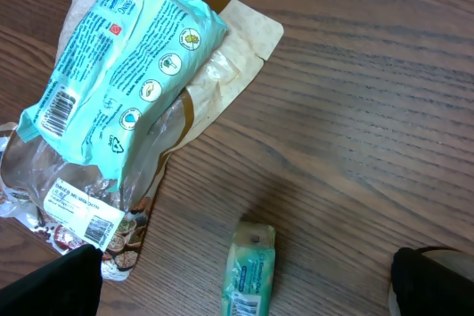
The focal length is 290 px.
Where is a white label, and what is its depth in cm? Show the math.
Location: (81, 213)
Edges: (46, 195), (114, 232)
Span in pixels = sqrt((114 - 46)^2 + (232 - 195)^2) = 77 px
True span ≈ 4.9 cm
Distance = focal length * true span / span in pixels = 290 * 4.9 / 77 = 18.5 cm
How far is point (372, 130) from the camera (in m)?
0.192
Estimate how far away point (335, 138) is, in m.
0.197
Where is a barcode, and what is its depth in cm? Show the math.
Location: (55, 117)
Edges: (50, 131), (68, 94)
Span in pixels = sqrt((68 - 50)^2 + (131 - 94)^2) = 41 px
True span ≈ 2.3 cm
Distance = focal length * true span / span in pixels = 290 * 2.3 / 41 = 16.3 cm
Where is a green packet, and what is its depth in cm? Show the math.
Location: (249, 272)
Edges: (226, 268), (272, 273)
Span in pixels = sqrt((272 - 226)^2 + (273 - 268)^2) = 46 px
True span ≈ 2.5 cm
Distance = focal length * true span / span in pixels = 290 * 2.5 / 46 = 15.8 cm
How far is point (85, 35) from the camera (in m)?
0.165
